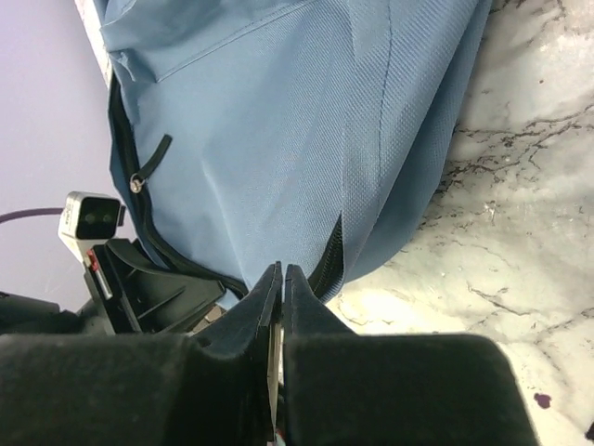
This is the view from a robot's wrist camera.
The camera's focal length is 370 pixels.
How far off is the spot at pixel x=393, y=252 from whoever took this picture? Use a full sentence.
The distance between the lens and the spot at pixel x=393, y=252 is 192 millimetres.
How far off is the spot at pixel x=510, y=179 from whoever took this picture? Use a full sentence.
The distance between the lens and the spot at pixel x=510, y=179 is 153 millimetres.
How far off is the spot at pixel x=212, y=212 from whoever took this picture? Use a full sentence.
The distance between the lens and the spot at pixel x=212, y=212 is 291 millimetres.
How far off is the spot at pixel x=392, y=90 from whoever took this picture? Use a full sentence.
The distance between the lens and the spot at pixel x=392, y=90 is 130 millimetres.
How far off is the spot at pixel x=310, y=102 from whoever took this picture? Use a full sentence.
The distance between the lens and the spot at pixel x=310, y=102 is 197 millimetres.
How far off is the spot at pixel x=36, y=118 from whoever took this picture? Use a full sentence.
The distance between the lens and the spot at pixel x=36, y=118 is 617 millimetres.
